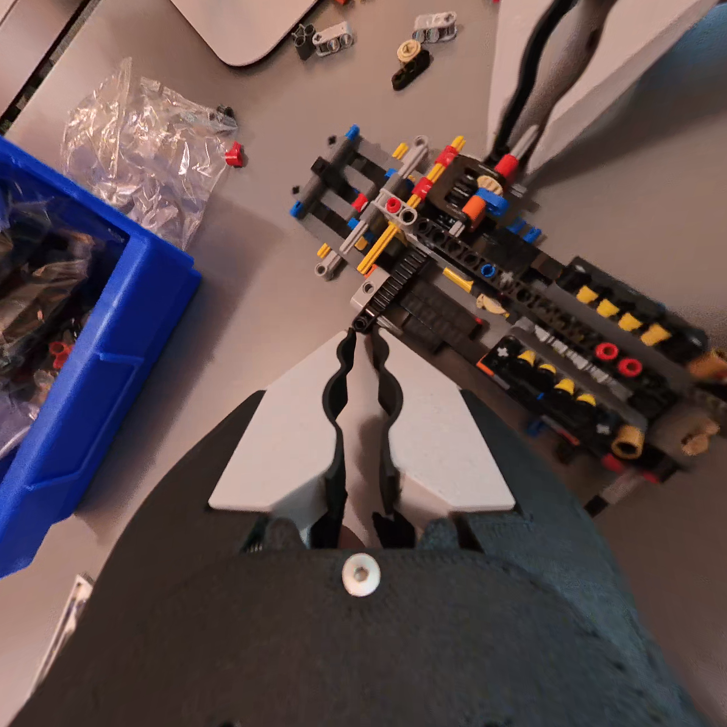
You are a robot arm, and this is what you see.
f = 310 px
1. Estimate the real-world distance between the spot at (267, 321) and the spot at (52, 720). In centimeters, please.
About 16.0 cm apart.
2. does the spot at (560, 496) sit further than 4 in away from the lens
no
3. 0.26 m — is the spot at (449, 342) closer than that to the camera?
yes
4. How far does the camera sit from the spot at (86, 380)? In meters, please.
0.149 m.
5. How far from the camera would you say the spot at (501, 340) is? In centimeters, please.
Its depth is about 12.2 cm.
